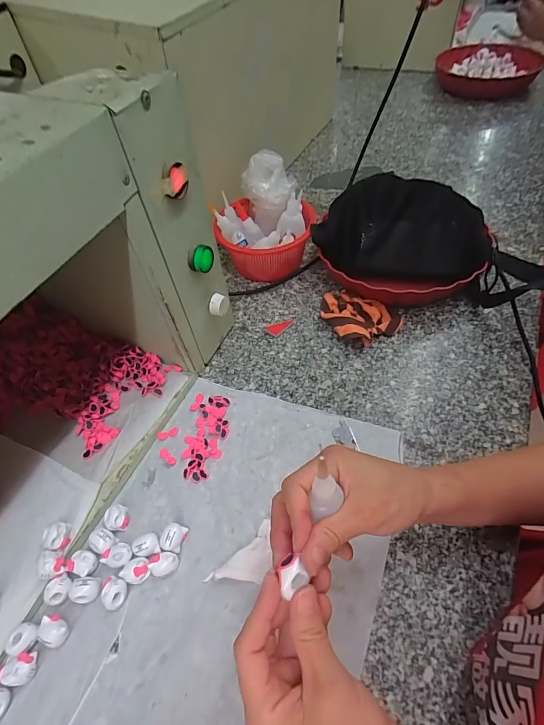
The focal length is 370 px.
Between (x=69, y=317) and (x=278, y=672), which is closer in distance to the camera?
(x=278, y=672)

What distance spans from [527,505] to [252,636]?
24.0 cm

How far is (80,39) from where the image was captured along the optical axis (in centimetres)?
47.7

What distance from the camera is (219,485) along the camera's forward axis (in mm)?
390

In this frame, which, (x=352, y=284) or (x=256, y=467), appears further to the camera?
(x=352, y=284)

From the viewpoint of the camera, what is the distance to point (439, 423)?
0.419 meters

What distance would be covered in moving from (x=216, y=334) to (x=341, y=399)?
7.40 inches

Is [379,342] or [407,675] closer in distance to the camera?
[407,675]

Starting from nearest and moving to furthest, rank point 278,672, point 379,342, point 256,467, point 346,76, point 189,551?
point 278,672, point 189,551, point 256,467, point 379,342, point 346,76

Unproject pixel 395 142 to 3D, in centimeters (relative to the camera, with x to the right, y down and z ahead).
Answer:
(26.6, -46.5, 85.5)

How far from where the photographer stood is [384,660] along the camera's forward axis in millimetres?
281

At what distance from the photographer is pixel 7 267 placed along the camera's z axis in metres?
0.236

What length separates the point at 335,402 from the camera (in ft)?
1.472

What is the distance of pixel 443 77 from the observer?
35.54 inches

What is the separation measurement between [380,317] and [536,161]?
0.557 metres

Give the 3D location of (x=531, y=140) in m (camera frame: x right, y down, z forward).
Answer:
(0.545, -0.454, 0.828)

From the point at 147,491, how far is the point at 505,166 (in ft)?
2.857

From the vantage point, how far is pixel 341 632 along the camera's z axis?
0.959 feet

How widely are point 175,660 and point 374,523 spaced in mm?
223

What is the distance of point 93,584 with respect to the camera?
32.3 centimetres

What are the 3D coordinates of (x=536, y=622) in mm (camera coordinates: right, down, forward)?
(162, 160, 206)

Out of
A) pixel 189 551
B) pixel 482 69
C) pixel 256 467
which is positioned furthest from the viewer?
pixel 482 69

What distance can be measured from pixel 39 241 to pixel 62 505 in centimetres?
26.5
